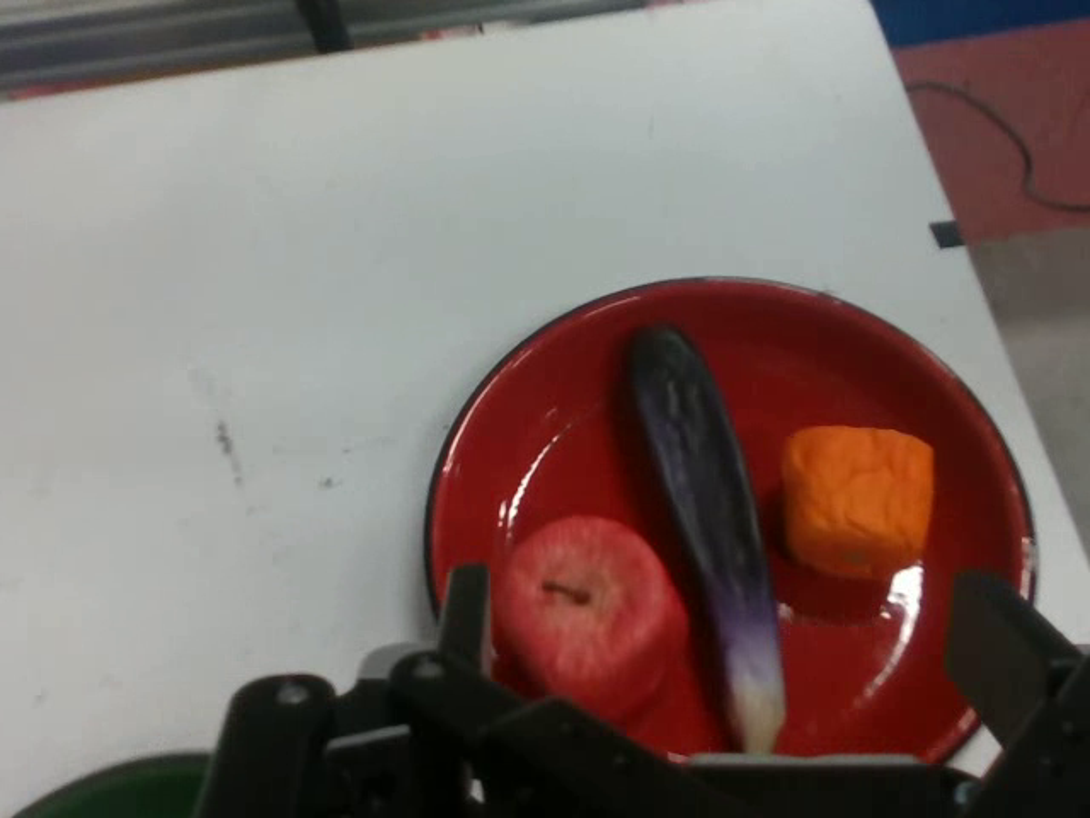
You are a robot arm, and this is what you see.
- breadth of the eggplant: 0.030 metres
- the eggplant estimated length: 0.186 metres
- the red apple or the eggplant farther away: The eggplant
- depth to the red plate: 0.478 metres
